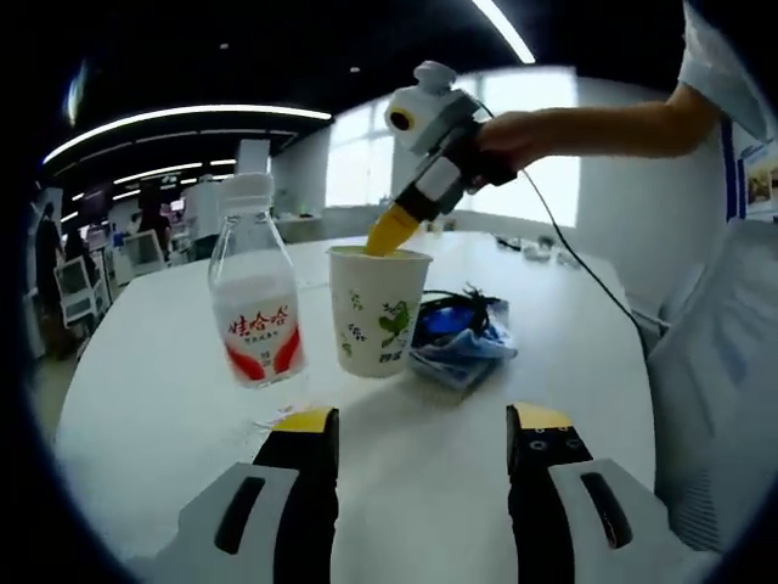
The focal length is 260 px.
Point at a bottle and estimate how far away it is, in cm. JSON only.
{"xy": [252, 282], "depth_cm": 11.2}
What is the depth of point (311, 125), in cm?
408.2
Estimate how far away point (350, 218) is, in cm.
237.4
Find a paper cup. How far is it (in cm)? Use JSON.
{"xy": [377, 291], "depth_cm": 15.6}
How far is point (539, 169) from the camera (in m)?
2.110
